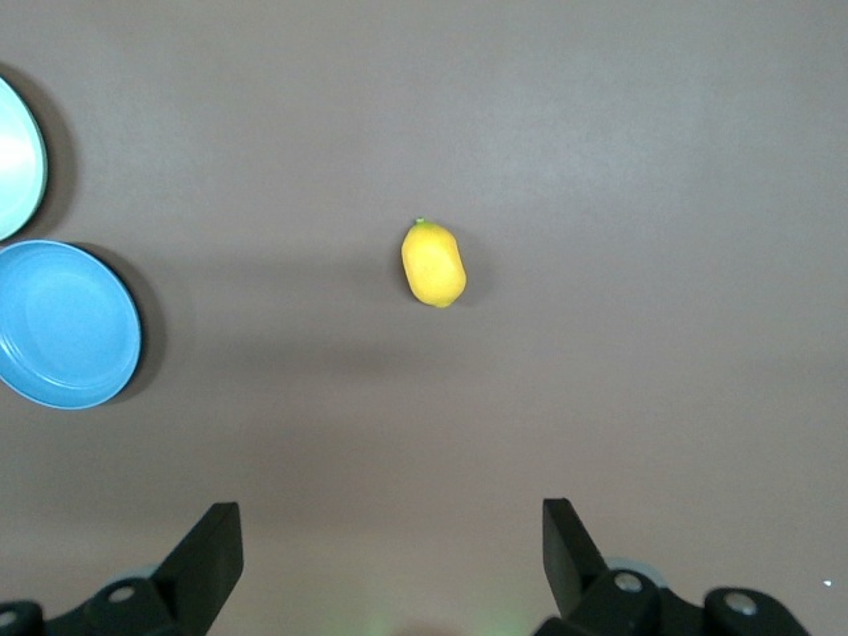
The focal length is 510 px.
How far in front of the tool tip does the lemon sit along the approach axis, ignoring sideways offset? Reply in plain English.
Measured along the approach axis, the fingertips are short of the lemon by 338mm.
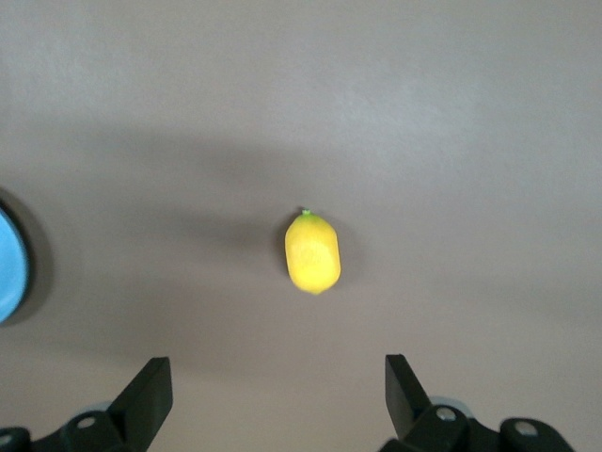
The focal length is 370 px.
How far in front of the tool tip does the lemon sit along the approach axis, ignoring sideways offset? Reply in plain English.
Measured along the approach axis, the fingertips are short of the lemon by 208mm.
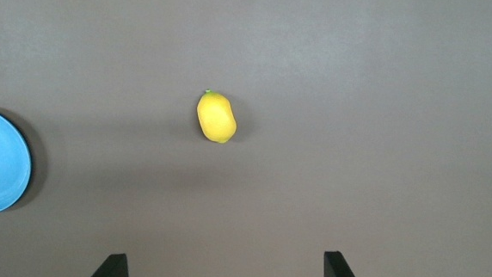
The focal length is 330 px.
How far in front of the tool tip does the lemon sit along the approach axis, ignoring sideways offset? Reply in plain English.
Measured along the approach axis, the fingertips are short of the lemon by 376mm.
